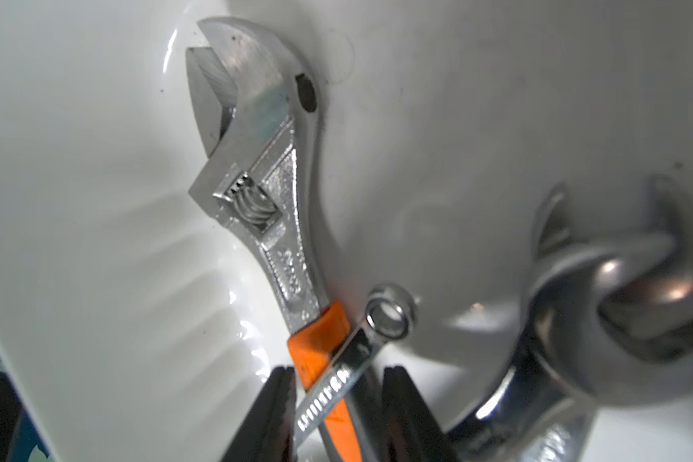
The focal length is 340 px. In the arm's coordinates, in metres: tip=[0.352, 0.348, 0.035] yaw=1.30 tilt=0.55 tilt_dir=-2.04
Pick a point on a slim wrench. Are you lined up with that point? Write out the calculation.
Slim wrench: pixel (353, 358)
Going straight down, the gripper lands at: (329, 374)
Offset right in the picture: about 0.005 m
Offset up in the picture: about 0.004 m
Picture right, in the arm's axes = (cos(yaw), sin(yaw)) = (cos(1.30), sin(1.30)) = (0.267, 0.964)
Picture up, in the arm's axes = (-sin(yaw), cos(yaw)) = (-0.964, 0.267)
Move = offset right * picture right + offset up * picture up = 0.005 * (0.267, 0.964) + 0.004 * (-0.964, 0.267) = (-0.003, 0.006) m
Target = tip + move = (0.352, 0.348) + (-0.003, 0.006) = (0.349, 0.354) m
Length of the move = sqrt((-0.003)^2 + 0.006^2) = 0.007 m
Lined up (within 0.02 m)? 0.007 < 0.02, so yes
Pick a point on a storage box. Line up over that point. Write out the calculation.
Storage box: pixel (36, 104)
Going straight down, the gripper lands at: (329, 374)
Offset right in the picture: about -0.074 m
Offset up in the picture: about 0.070 m
Picture right, in the arm's axes = (cos(yaw), sin(yaw)) = (cos(1.30), sin(1.30)) = (0.267, 0.964)
Picture up, in the arm's axes = (-sin(yaw), cos(yaw)) = (-0.964, 0.267)
Move = offset right * picture right + offset up * picture up = -0.074 * (0.267, 0.964) + 0.070 * (-0.964, 0.267) = (-0.087, -0.053) m
Target = tip + move = (0.352, 0.348) + (-0.087, -0.053) = (0.265, 0.295) m
Length of the move = sqrt((-0.087)^2 + (-0.053)^2) = 0.102 m
Already lined up (within 0.02 m)? 0.102 >= 0.02, so no
